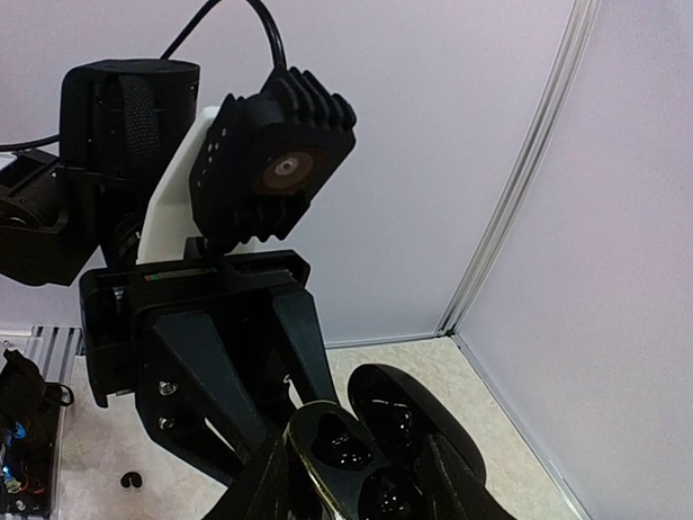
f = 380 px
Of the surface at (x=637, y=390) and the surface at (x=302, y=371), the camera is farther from the surface at (x=637, y=390).
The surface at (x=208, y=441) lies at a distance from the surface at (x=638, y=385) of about 23 in.
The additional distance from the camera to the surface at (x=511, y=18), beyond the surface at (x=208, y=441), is 13 in.
